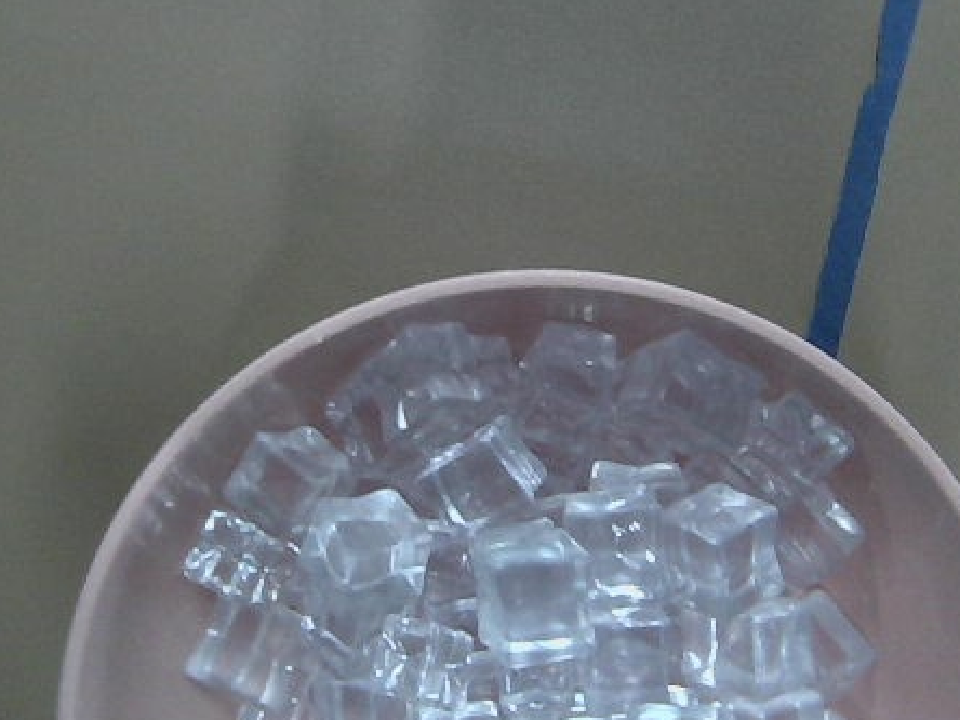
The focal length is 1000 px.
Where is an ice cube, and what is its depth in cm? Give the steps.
Location: (364, 554)
Opposite edges: (306, 601), (413, 514)
Apparent span = √((413 - 306)² + (601 - 514)²) = 138 px
Actual span ≈ 3.4 cm
Depth = focal length · actual span / apparent span = 1000 · 3.4 / 138 = 24.6 cm
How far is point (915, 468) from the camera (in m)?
0.20
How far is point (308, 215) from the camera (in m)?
0.30
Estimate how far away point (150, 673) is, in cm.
24.3
